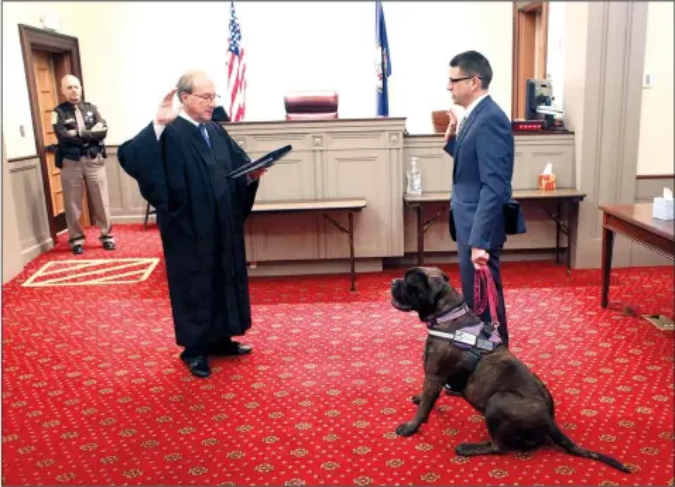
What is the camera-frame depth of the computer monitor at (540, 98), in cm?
535.5
